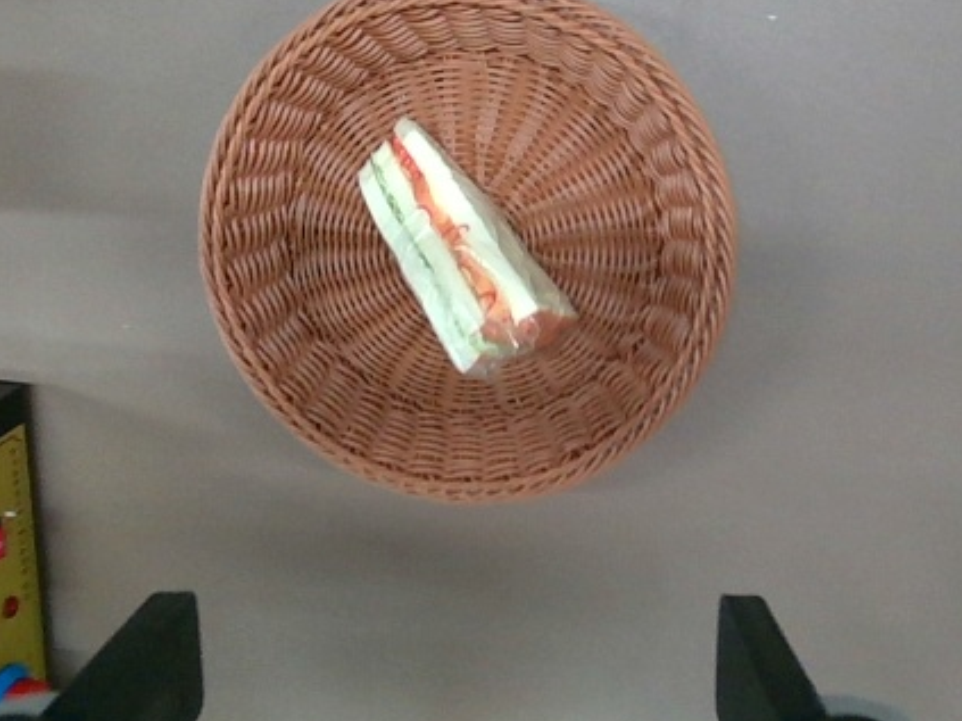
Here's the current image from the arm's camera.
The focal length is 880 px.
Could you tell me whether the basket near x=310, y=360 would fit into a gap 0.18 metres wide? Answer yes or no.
No
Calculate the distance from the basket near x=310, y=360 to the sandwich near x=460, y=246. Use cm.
15.1 centimetres
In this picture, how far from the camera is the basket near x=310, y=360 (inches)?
21.0 inches
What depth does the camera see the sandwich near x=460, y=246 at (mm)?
436 millimetres
